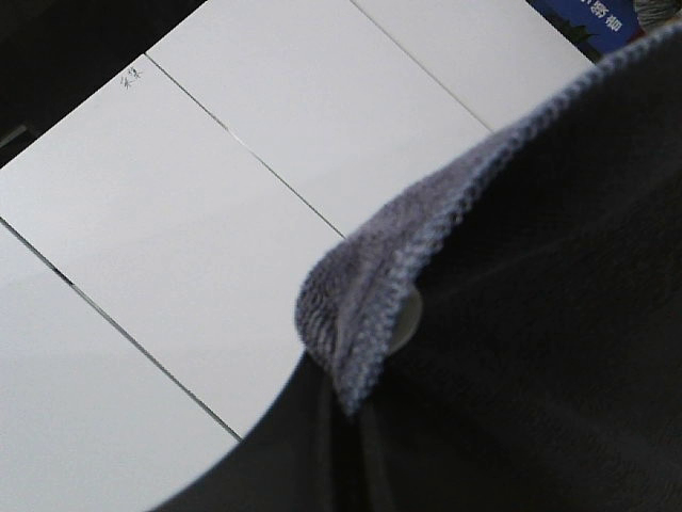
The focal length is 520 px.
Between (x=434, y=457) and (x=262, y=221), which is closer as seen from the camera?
(x=434, y=457)

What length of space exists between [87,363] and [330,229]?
0.481 metres

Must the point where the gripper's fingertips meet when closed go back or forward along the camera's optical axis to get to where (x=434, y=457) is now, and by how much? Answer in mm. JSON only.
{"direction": "back", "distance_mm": 50}

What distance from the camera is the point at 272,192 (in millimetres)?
1013

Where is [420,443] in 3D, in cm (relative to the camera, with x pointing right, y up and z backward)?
(1.1, -3.0, -7.5)

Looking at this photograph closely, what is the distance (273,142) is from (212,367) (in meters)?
0.438

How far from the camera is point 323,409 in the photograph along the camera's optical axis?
0.084m

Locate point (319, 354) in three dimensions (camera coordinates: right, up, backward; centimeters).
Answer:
(-0.4, -2.4, -10.3)

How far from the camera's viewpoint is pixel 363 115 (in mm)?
1085

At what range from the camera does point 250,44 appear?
107.7cm

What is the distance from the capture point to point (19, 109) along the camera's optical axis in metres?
2.441

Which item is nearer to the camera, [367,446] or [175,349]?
[367,446]

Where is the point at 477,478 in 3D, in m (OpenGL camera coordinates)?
(0.017, -0.031, -0.066)

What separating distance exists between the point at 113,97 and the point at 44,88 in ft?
5.947

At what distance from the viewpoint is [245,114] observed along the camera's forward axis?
3.417 ft

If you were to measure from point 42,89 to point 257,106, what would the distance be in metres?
1.935

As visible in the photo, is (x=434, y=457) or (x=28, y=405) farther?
(x=28, y=405)

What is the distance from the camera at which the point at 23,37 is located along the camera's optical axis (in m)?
2.528

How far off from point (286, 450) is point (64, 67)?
289.4cm

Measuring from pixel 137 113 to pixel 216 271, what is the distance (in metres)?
0.340

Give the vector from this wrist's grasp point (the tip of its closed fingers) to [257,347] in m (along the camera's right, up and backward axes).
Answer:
(-0.145, -0.171, -0.814)

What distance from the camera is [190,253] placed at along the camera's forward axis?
0.961 meters

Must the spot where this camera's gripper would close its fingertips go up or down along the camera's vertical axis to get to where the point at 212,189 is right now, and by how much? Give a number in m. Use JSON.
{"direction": "up", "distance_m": 0.114}

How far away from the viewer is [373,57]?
1.123 metres

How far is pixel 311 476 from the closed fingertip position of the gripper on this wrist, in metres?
0.055
